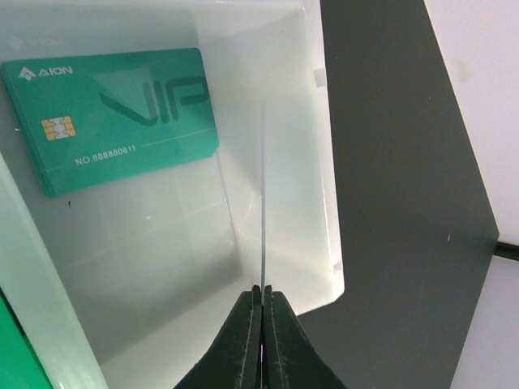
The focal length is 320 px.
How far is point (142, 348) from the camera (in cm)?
17.3
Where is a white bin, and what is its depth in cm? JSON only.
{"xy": [154, 253], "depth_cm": 17.4}
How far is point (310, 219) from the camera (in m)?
0.156
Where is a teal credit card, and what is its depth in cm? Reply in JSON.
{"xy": [114, 117], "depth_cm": 14.6}
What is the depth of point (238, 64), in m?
0.151
